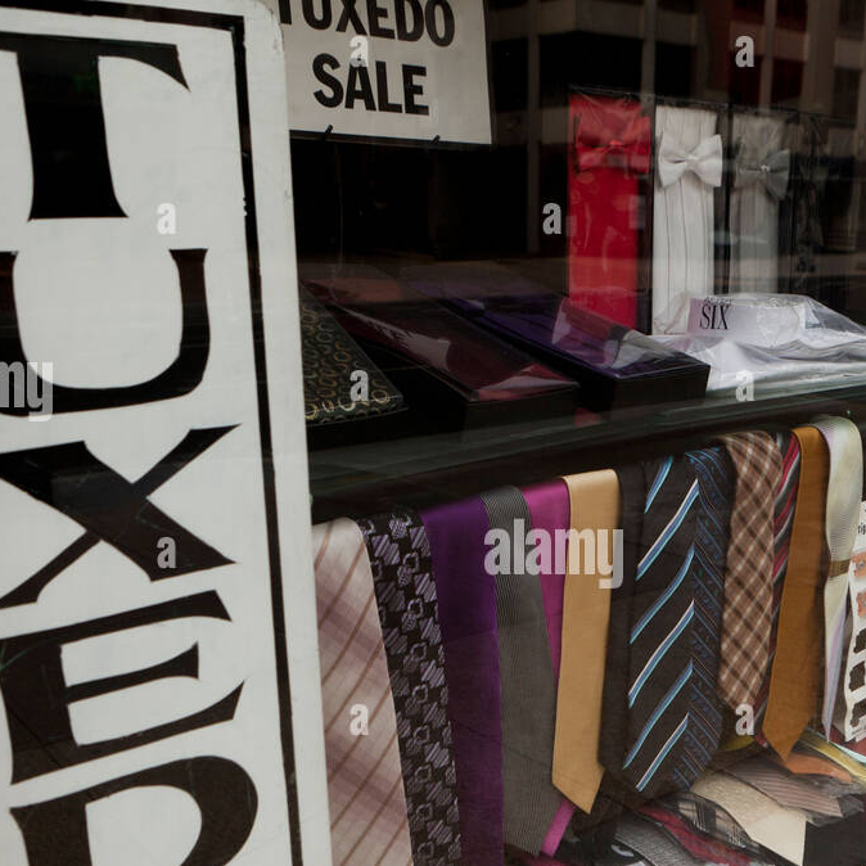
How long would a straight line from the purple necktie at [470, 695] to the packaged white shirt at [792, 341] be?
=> 65.7 cm.
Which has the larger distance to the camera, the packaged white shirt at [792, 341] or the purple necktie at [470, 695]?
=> The packaged white shirt.
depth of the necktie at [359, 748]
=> 129.0 cm.
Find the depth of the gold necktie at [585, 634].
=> 144.7 cm.
